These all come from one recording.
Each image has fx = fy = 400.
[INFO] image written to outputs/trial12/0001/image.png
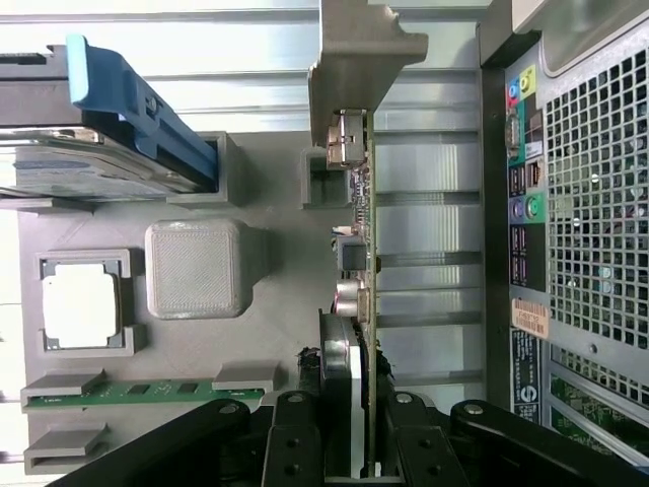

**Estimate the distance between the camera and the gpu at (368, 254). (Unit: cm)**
12.8 cm

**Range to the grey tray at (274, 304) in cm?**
25.8 cm

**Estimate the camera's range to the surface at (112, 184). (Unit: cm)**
18.3 cm

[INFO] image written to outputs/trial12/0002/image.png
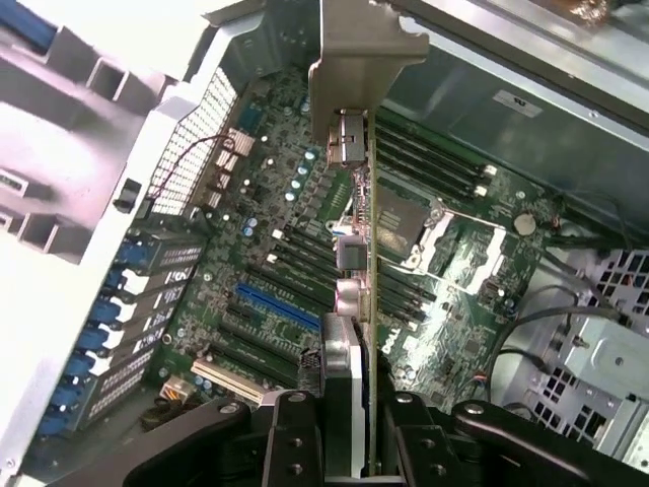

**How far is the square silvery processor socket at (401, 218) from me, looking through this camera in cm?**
36.7 cm

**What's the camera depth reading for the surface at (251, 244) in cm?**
37.1 cm

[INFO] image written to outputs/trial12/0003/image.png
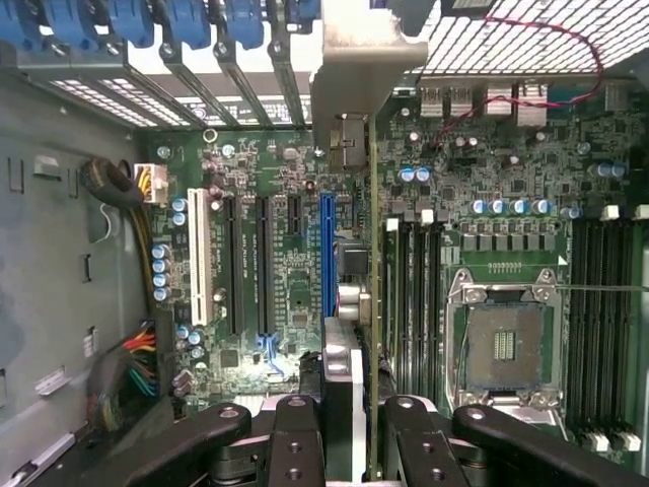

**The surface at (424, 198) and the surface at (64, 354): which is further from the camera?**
the surface at (424, 198)

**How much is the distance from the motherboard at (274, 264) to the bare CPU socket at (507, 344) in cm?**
16.3 cm

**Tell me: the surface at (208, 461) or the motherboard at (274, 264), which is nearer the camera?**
the surface at (208, 461)

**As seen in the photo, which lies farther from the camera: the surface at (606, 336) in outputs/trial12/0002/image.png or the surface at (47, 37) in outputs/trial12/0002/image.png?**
the surface at (47, 37) in outputs/trial12/0002/image.png

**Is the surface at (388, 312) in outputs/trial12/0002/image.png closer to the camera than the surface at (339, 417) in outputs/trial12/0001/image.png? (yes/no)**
no

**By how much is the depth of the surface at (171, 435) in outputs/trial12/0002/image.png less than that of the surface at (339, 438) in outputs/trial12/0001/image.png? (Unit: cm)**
2.9 cm

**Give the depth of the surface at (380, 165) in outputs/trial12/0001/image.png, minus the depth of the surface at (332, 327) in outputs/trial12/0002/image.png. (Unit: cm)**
12.4 cm

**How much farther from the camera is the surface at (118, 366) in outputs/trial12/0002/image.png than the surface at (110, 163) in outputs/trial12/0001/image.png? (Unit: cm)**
15.7 cm

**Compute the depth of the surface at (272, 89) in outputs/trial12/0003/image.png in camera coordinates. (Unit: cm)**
18.5 cm

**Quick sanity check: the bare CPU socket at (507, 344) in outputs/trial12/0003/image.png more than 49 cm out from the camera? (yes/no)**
no

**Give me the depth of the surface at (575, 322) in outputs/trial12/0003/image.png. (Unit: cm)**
25.8 cm

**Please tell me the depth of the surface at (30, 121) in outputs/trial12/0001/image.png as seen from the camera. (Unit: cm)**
10.3 cm

